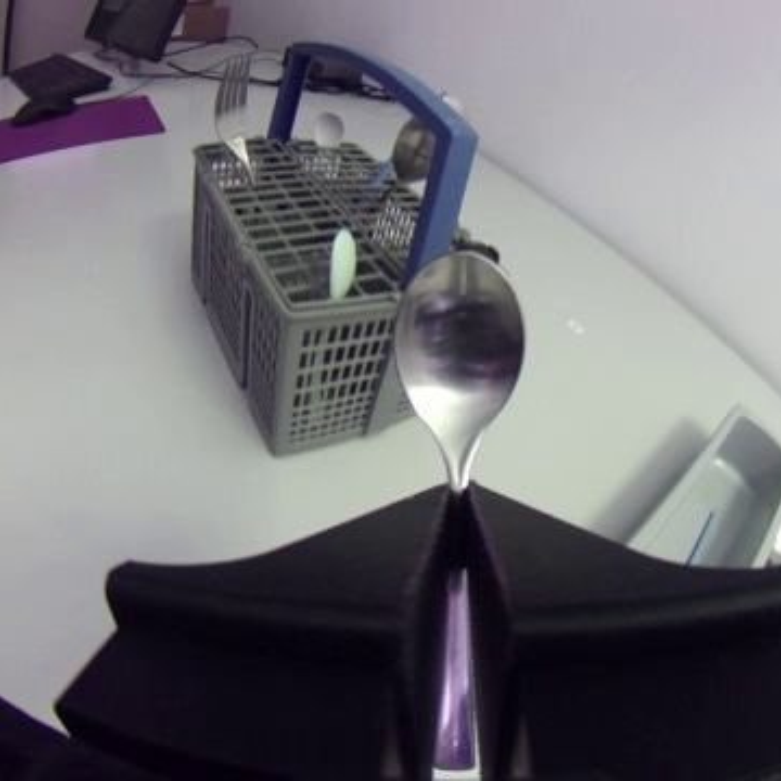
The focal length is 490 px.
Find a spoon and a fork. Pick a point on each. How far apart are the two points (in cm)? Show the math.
Spoon: pixel (456, 339), depth ≈ 10.5 cm
Fork: pixel (231, 100), depth ≈ 25.7 cm
Gap in the image plane ≈ 22.0 cm
Depth gap = 25.7 − 10.5 = 15.2 cm
Total distance = √(gap in the image plane² + depth gap²) = √(22.0² + 15.2²) = 26.7 cm
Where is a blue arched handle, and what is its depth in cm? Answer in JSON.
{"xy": [456, 139], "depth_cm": 20.3}
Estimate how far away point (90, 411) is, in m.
0.257
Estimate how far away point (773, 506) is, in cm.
34.5
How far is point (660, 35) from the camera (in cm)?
58.3
